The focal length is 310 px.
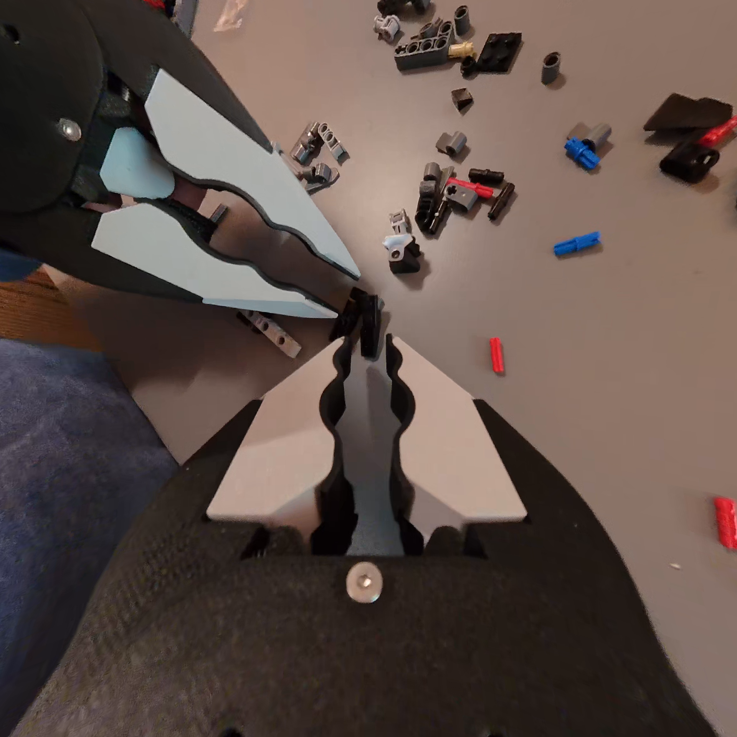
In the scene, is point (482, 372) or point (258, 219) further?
point (258, 219)

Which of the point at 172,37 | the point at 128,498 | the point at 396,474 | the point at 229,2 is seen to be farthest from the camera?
the point at 229,2

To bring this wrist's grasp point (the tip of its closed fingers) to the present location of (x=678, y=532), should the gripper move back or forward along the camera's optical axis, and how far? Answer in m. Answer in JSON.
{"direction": "back", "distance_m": 0.043}

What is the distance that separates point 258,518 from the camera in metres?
0.062

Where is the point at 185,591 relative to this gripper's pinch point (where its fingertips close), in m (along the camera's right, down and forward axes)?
(-0.029, 0.050, -0.104)

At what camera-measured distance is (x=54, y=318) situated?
23.97 inches

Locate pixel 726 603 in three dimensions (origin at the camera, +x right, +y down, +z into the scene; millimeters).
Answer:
(119, 79, 103)

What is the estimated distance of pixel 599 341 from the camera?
0.412 feet

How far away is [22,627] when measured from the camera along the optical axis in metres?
0.118

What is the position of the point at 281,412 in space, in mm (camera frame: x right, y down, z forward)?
(-25, 13, 89)

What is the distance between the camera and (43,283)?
0.578 meters

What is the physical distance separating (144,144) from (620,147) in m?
0.197

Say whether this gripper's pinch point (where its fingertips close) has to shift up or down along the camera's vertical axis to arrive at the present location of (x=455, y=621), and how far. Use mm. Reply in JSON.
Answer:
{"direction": "down", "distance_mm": 52}

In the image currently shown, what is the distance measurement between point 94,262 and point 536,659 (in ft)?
0.562

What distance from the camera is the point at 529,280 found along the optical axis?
0.139 m

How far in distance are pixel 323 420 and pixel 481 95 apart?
182 millimetres

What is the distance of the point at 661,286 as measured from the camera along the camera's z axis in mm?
119

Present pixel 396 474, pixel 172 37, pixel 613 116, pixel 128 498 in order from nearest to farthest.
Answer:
pixel 396 474, pixel 172 37, pixel 613 116, pixel 128 498

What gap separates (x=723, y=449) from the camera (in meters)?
0.108

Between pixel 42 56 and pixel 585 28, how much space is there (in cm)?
21.1

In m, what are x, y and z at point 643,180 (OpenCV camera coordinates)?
(0.111, -0.076, 0.125)

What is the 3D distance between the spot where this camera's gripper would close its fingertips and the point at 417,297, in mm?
34

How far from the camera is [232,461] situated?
0.243ft

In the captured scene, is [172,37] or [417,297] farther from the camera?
[417,297]

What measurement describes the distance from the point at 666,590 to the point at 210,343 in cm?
26.1

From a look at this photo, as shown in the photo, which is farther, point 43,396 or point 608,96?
point 43,396

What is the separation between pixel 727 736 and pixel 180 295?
0.250 meters
